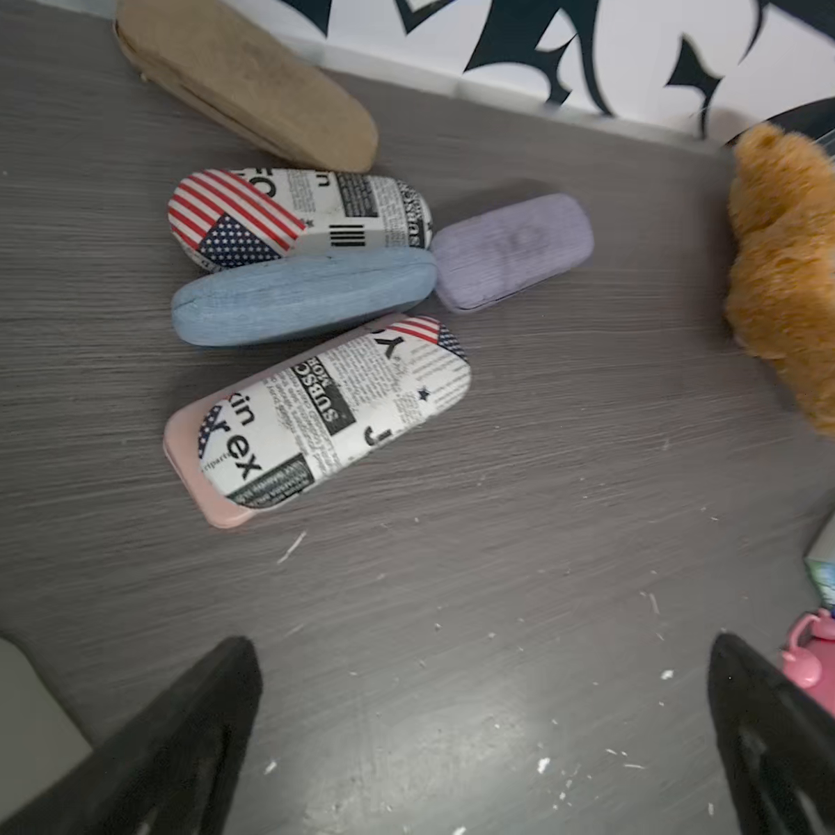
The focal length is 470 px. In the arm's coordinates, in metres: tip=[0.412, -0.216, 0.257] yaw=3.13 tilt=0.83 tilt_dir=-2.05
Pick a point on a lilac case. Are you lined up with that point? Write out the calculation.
Lilac case: at (526, 241)
Spot straight below the gripper: (311, 572)
Gap right in the image ≈ 0.139 m
Gap up in the image ≈ 0.230 m
Image right, in the arm's axes = (cos(yaw), sin(yaw)) = (cos(3.13), sin(3.13)) = (-1.000, 0.012)
Image up, in the arm's axes = (-sin(yaw), cos(yaw)) = (-0.012, -1.000)
Move = gap right × image right + gap up × image up = 0.139 × (-1.000, 0.012) + 0.230 × (-0.012, -1.000) = (-0.142, -0.228) m
Goal = tip + move = (0.412, -0.216) + (-0.142, -0.228) = (0.270, -0.444) m
Distance to move = √((-0.142)² + (-0.228)²) = 0.269 m
Lined up (within 0.02 m)? 0.269 ≥ 0.02, so no
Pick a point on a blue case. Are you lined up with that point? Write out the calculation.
Blue case: at (303, 293)
Spot straight below the gripper: (311, 572)
Gap right in the image ≈ -0.024 m
Gap up in the image ≈ 0.146 m
Image right, in the arm's axes = (cos(yaw), sin(yaw)) = (cos(3.13), sin(3.13)) = (-1.000, 0.012)
Image up, in the arm's axes = (-sin(yaw), cos(yaw)) = (-0.012, -1.000)
Move = gap right × image right + gap up × image up = -0.024 × (-1.000, 0.012) + 0.146 × (-0.012, -1.000) = (0.022, -0.146) m
Goal = tip + move = (0.412, -0.216) + (0.022, -0.146) = (0.434, -0.362) m
Distance to move = √(0.022² + (-0.146)²) = 0.148 m
Lined up (within 0.02 m)? 0.148 ≥ 0.02, so no
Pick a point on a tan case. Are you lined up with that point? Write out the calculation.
Tan case: at (192, 44)
Spot straight below the gripper: (311, 572)
Gap right in the image ≈ -0.097 m
Gap up in the image ≈ 0.289 m
Image right, in the arm's axes = (cos(yaw), sin(yaw)) = (cos(3.13), sin(3.13)) = (-1.000, 0.012)
Image up, in the arm's axes = (-sin(yaw), cos(yaw)) = (-0.012, -1.000)
Move = gap right × image right + gap up × image up = -0.097 × (-1.000, 0.012) + 0.289 × (-0.012, -1.000) = (0.094, -0.290) m
Goal = tip + move = (0.412, -0.216) + (0.094, -0.290) = (0.506, -0.506) m
Distance to move = √(0.094² + (-0.290)²) = 0.305 m
Lined up (within 0.02 m)? 0.305 ≥ 0.02, so no
